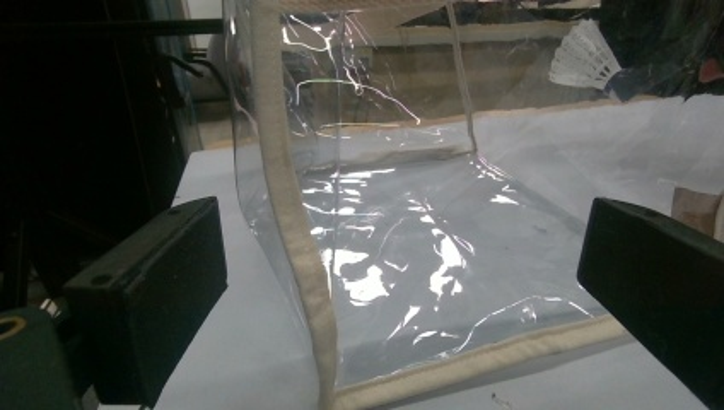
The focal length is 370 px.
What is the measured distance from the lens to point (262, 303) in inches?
8.23

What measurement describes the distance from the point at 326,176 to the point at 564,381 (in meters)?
0.250

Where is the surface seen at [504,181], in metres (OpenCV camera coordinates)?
(0.130, -0.021, 0.339)

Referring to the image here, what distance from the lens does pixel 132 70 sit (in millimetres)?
1126

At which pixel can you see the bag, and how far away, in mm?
[402, 224], 274 mm

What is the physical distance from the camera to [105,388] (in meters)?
0.060

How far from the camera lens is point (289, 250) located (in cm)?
13.3

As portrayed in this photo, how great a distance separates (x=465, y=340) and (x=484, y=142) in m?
0.301

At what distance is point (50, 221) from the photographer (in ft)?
3.427

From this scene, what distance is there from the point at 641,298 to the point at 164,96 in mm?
1514

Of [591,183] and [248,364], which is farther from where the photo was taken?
[591,183]

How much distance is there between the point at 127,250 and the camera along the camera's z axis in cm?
6.7

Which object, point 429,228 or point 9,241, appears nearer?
point 429,228

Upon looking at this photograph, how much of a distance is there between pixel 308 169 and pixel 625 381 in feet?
0.923

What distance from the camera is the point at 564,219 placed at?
27.8cm

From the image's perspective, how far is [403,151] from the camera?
1.294 feet

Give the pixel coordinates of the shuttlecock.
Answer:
(586,57)

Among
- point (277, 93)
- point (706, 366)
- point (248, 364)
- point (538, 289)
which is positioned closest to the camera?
point (706, 366)

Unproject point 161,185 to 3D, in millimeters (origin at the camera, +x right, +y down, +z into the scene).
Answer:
(-721, -72, 1325)
